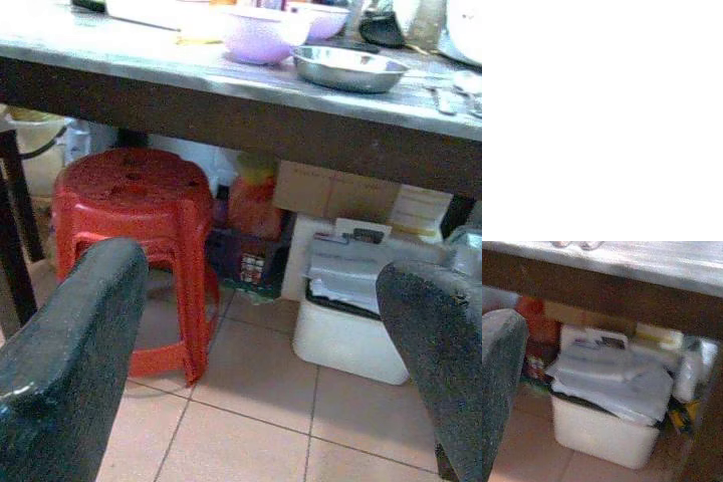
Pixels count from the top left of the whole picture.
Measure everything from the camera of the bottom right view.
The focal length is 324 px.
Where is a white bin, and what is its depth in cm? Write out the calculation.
Pixel: (603, 430)
Edges: (553, 419), (651, 450)
Size in the image = sqrt((651 - 553)^2 + (450 - 419)^2) = 103 px
Actual size: about 29.8 cm
Distance = focal length * actual size / size in the image = 324 * 29.8 / 103 = 93.7 cm
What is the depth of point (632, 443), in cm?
90.0
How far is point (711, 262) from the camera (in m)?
0.45
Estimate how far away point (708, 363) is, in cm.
96.6
